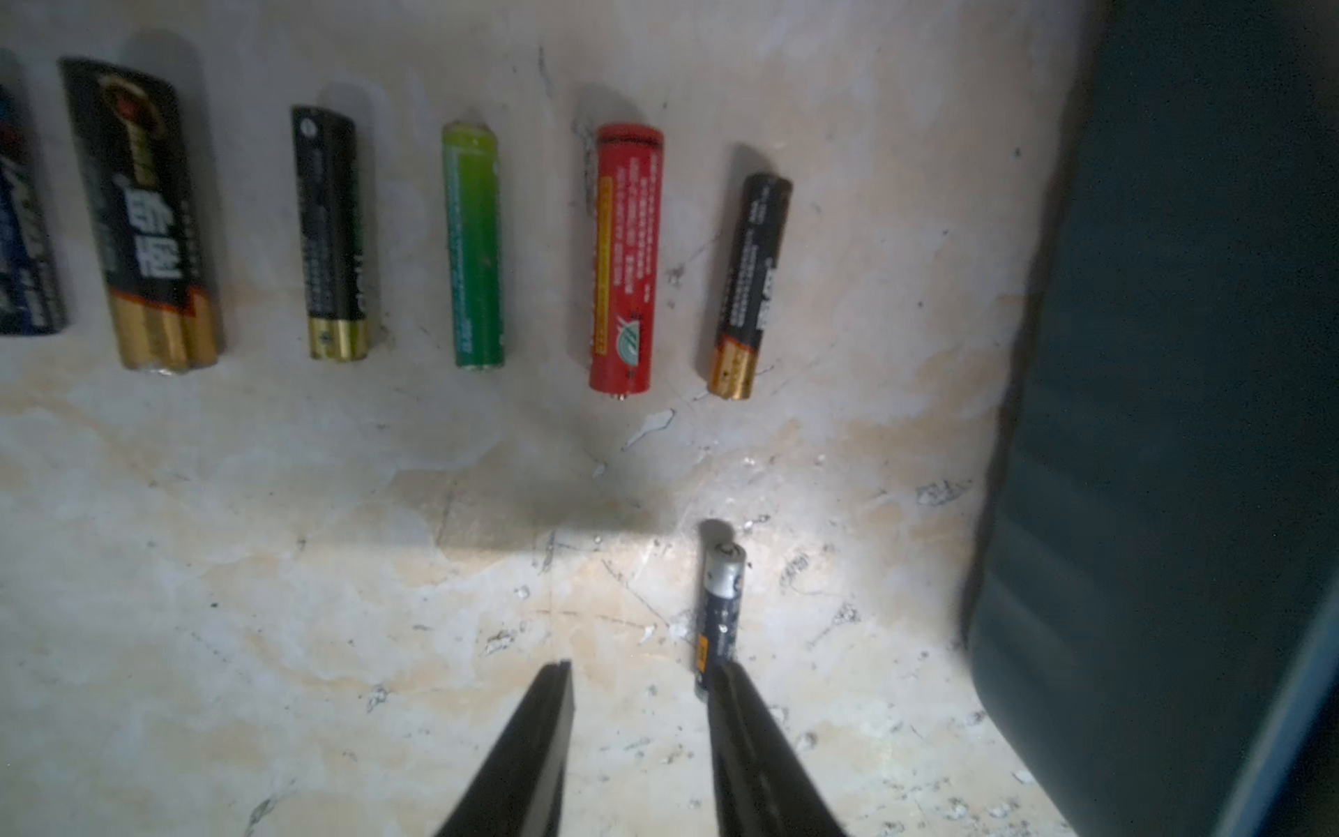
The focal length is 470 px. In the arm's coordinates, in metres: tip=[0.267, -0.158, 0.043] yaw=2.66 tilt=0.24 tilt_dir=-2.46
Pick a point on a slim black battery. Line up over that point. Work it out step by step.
Slim black battery: pixel (722, 573)
Going straight down, the gripper lands at: (642, 592)
Gap right in the image ≈ 0.020 m
Gap up in the image ≈ 0.009 m
Image right, in the arm's axes = (cos(yaw), sin(yaw)) = (cos(2.66), sin(2.66)) = (-0.886, 0.463)
Image up, in the arm's axes = (-sin(yaw), cos(yaw)) = (-0.463, -0.886)
Move = gap right * image right + gap up * image up = 0.020 * (-0.886, 0.463) + 0.009 * (-0.463, -0.886) = (-0.022, 0.001) m
Target = tip + move = (0.267, -0.158) + (-0.022, 0.001) = (0.245, -0.157) m
Distance to move = sqrt((-0.022)^2 + 0.001^2) = 0.022 m
Lined up before the move (within 0.02 m)? 0.022 >= 0.02, so no
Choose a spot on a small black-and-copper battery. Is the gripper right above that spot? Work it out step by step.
Small black-and-copper battery: pixel (755, 254)
Going straight down, the gripper lands at: (642, 592)
Gap right in the image ≈ 0.024 m
Gap up in the image ≈ 0.079 m
Image right, in the arm's axes = (cos(yaw), sin(yaw)) = (cos(2.66), sin(2.66)) = (-0.886, 0.463)
Image up, in the arm's axes = (-sin(yaw), cos(yaw)) = (-0.463, -0.886)
Move = gap right * image right + gap up * image up = 0.024 * (-0.886, 0.463) + 0.079 * (-0.463, -0.886) = (-0.058, -0.059) m
Target = tip + move = (0.267, -0.158) + (-0.058, -0.059) = (0.209, -0.217) m
Distance to move = sqrt((-0.058)^2 + (-0.059)^2) = 0.083 m
Lined up (within 0.02 m)? 0.083 >= 0.02, so no
